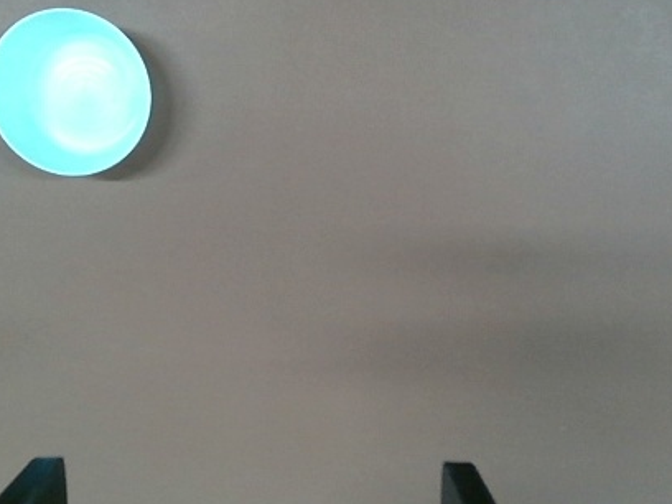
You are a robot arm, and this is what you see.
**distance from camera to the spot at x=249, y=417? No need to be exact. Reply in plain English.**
From the look of it, the spot at x=249, y=417 is 56 cm from the camera.

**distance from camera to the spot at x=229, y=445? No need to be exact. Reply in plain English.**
From the look of it, the spot at x=229, y=445 is 57 cm from the camera.

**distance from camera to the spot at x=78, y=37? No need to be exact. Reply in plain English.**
From the look of it, the spot at x=78, y=37 is 47 cm from the camera.

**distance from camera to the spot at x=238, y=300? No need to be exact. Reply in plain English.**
From the look of it, the spot at x=238, y=300 is 54 cm from the camera.

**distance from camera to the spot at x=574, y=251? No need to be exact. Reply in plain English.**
From the look of it, the spot at x=574, y=251 is 56 cm from the camera.

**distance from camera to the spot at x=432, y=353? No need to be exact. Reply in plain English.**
From the look of it, the spot at x=432, y=353 is 56 cm from the camera.

